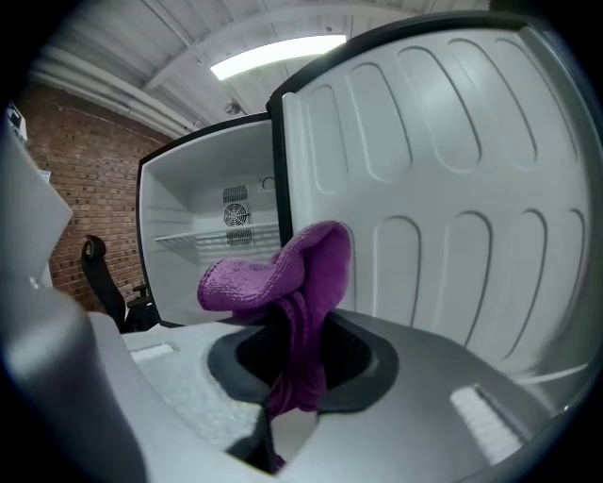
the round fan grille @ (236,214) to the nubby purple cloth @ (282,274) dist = 0.385 metres.
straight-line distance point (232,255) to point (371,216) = 0.427 metres.
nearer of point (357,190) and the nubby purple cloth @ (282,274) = The nubby purple cloth @ (282,274).
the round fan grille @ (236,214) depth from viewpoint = 0.398 metres.
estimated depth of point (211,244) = 0.417 metres.
